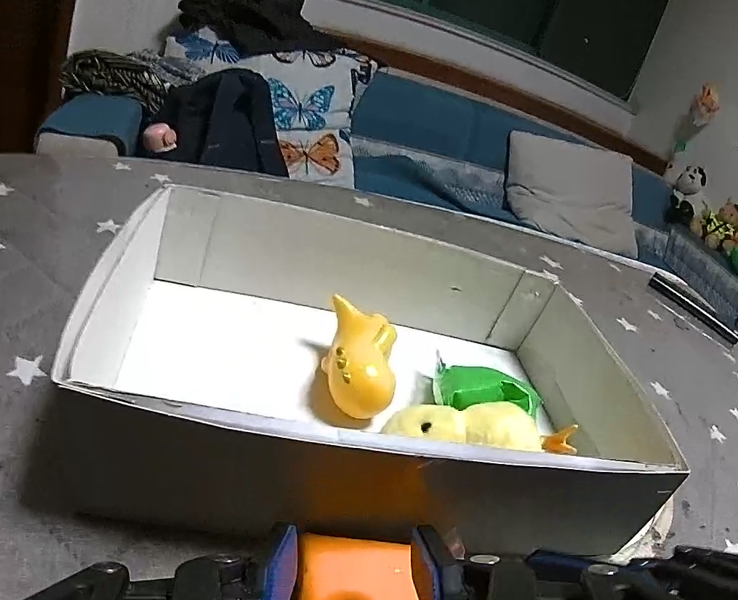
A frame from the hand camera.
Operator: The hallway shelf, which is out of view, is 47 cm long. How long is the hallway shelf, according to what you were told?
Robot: 47 cm
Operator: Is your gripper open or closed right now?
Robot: Open, with the jaws apart
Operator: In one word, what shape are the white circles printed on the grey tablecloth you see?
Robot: Stars
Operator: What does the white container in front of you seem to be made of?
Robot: It seems to be made of cardboard.
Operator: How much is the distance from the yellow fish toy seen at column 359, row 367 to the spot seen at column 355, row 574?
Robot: 11.0 cm
